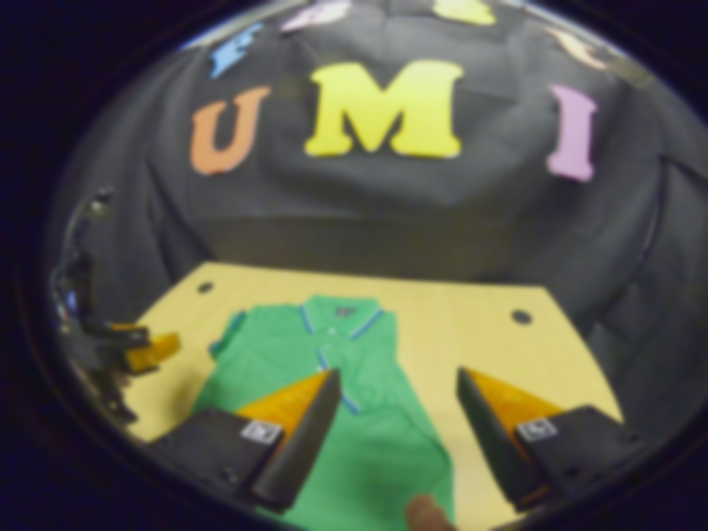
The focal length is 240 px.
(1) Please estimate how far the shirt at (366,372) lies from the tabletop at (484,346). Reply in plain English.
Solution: Just about 233mm.
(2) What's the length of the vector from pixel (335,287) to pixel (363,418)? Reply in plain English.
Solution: About 383mm, straight-line.
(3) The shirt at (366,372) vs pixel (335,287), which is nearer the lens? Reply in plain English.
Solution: The shirt at (366,372).
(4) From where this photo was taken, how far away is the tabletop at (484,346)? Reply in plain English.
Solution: 377mm.
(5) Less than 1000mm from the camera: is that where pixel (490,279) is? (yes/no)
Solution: Yes.
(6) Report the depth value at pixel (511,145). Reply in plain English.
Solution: About 372mm from the camera.
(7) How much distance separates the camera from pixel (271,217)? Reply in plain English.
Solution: 593mm or so.
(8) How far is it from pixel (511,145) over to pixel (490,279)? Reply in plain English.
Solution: approx 408mm
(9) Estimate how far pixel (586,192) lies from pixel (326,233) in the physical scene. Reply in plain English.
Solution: Best guess: 706mm.
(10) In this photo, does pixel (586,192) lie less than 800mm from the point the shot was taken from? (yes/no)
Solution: Yes.
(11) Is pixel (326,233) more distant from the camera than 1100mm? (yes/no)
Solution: No.
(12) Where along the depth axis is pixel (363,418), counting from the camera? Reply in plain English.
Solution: About 270mm.
